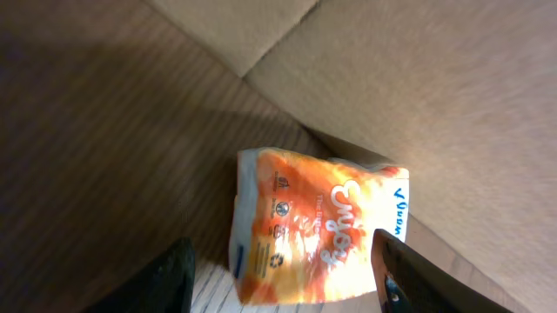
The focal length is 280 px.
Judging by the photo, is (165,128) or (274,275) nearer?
(274,275)

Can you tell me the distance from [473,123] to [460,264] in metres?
0.14

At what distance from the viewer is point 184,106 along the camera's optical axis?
0.12 metres

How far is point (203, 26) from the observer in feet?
0.37

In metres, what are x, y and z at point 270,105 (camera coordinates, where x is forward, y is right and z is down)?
(0.137, -0.003, -0.024)

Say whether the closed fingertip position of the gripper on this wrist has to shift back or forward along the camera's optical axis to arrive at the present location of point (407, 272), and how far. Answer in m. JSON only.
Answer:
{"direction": "back", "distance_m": 0.022}

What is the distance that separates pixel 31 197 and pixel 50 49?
5.1 centimetres

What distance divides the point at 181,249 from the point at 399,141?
0.295 ft

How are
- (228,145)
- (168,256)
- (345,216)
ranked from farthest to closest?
(228,145), (345,216), (168,256)

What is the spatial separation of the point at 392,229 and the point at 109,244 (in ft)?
0.34

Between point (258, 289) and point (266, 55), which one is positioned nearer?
point (258, 289)

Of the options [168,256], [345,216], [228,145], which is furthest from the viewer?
[228,145]

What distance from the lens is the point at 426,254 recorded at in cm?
17.1

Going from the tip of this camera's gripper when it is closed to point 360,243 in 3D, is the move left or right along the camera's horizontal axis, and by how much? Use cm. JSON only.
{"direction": "right", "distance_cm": 3.1}

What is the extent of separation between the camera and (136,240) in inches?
3.99

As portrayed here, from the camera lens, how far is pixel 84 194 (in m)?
0.10

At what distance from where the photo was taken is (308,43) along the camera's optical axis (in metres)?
0.10

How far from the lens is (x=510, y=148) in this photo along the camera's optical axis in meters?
0.09

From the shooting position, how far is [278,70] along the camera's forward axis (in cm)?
11.5

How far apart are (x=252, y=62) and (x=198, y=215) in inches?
2.62

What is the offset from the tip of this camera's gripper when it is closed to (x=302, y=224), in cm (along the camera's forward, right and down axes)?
(0.1, 0.9, -1.1)

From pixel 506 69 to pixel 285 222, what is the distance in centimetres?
7.5

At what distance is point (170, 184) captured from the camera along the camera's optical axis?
0.360 ft

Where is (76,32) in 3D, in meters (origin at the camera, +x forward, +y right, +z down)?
(0.102, -0.073, -0.045)

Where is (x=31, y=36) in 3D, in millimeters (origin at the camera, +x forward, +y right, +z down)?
(96, -83, -41)

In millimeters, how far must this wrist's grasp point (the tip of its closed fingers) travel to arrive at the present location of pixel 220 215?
34

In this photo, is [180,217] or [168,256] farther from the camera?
[180,217]
